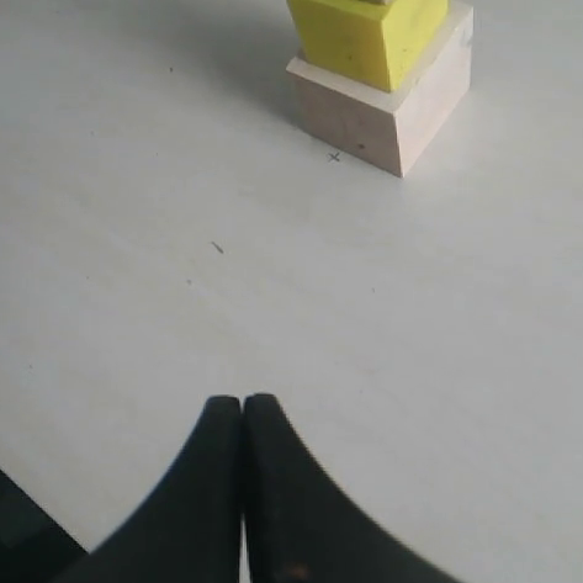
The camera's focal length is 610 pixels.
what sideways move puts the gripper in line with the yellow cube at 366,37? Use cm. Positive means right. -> 7.0
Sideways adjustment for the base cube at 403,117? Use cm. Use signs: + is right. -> 10.1
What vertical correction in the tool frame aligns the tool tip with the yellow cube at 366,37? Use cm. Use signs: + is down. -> -7.8
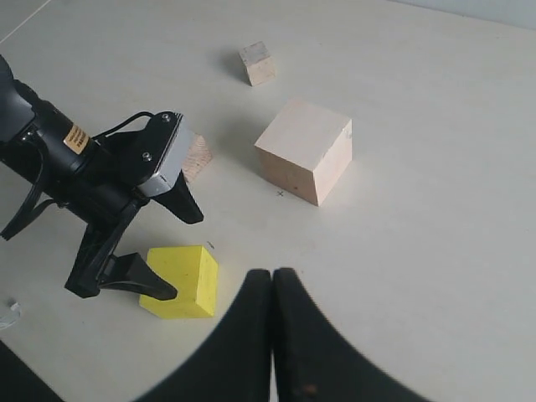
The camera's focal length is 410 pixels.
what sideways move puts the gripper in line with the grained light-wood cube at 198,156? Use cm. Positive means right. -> -8.5
